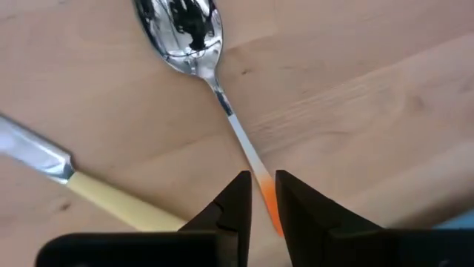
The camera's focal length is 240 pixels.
**Question:** Swiping the thin handle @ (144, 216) toward the gripper: right or left, from the camera's view?
Options: left | right
**Answer:** right

**Question:** To separate the thin handle from the gripper, is it good advice to move the thin handle toward the camera image's left?
Options: no | yes
**Answer:** yes

